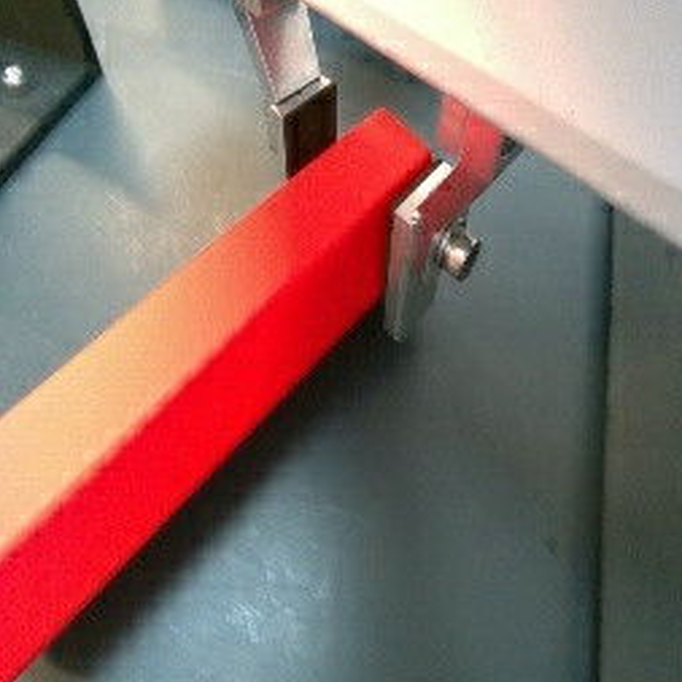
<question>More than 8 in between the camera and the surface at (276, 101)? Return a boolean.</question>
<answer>false</answer>
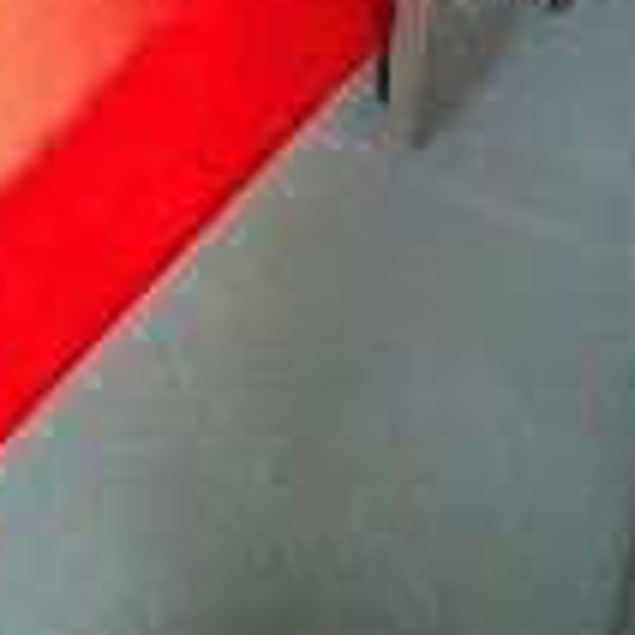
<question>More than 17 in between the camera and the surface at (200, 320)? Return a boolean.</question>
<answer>false</answer>
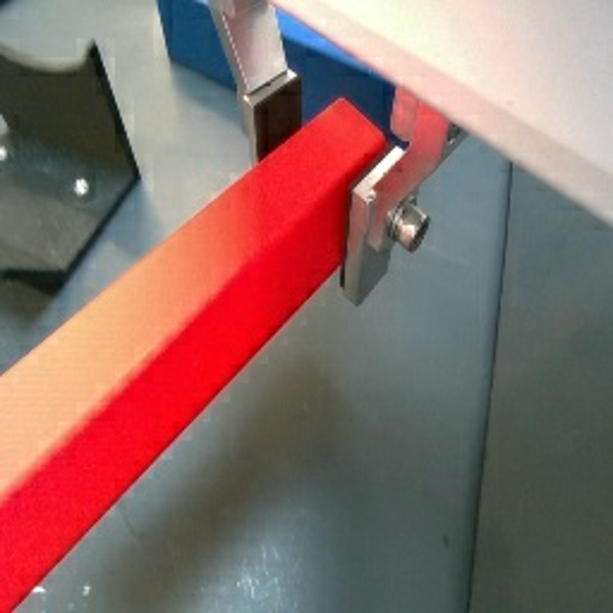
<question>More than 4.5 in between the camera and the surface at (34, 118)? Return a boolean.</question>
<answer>true</answer>
